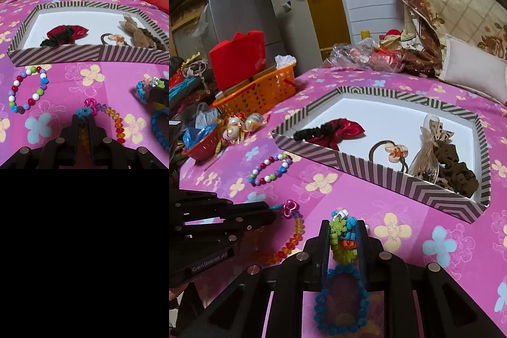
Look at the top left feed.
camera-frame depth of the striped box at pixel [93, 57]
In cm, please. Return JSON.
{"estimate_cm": 17.9}

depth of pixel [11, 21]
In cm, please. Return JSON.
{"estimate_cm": 29.4}

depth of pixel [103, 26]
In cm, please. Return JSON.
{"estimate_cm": 25.7}

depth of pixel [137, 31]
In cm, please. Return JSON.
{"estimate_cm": 20.6}

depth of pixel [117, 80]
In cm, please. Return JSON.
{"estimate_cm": 17.2}

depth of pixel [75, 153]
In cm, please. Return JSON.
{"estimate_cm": 6.9}

